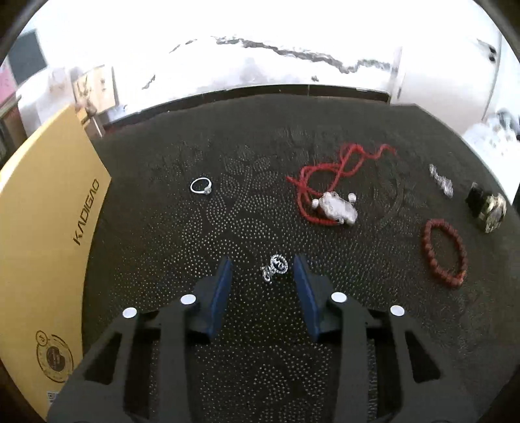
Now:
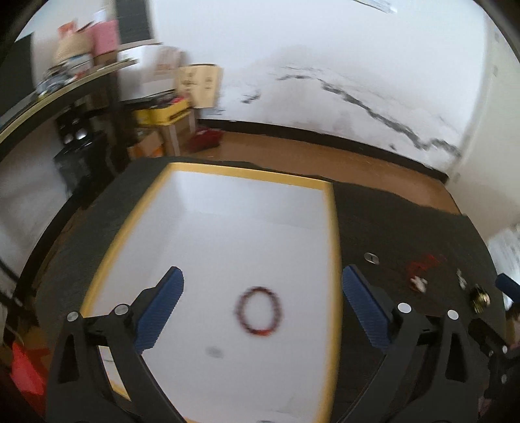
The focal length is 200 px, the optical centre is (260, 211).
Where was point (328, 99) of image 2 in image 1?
[226, 52]
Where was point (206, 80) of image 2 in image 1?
[101, 82]
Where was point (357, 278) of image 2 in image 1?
on the gripper
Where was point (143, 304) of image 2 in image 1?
on the gripper
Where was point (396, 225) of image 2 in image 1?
[274, 122]
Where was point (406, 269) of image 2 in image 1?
[298, 184]
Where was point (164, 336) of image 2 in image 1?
out of view
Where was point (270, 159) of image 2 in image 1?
hidden
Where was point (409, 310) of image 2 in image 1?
on the gripper
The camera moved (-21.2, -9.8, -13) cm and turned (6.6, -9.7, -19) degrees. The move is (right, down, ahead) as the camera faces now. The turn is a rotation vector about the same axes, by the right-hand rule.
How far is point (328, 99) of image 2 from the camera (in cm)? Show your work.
Match in image 1: (226, 52)
Lens distortion: too large to triangulate
Depth ≈ 124.7 cm
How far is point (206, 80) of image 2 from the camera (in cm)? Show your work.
Match in image 1: (101, 82)
Lens distortion: too large to triangulate
Depth ≈ 118.1 cm
